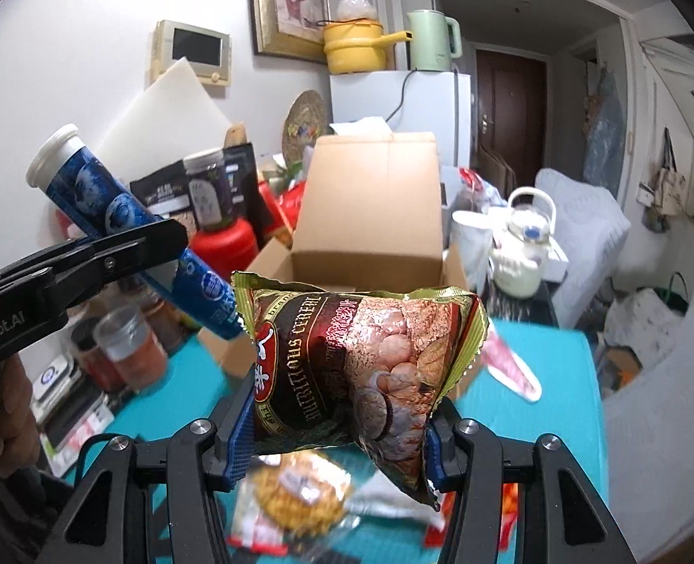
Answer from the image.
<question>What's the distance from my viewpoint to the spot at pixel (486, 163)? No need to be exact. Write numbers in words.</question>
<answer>one thousand one hundred thirty-six millimetres</answer>
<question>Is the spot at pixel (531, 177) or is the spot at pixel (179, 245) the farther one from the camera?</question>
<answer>the spot at pixel (531, 177)</answer>
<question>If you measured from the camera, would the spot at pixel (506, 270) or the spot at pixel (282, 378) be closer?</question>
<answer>the spot at pixel (282, 378)</answer>
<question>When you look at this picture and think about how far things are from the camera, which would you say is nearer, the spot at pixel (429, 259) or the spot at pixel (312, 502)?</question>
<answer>the spot at pixel (312, 502)</answer>
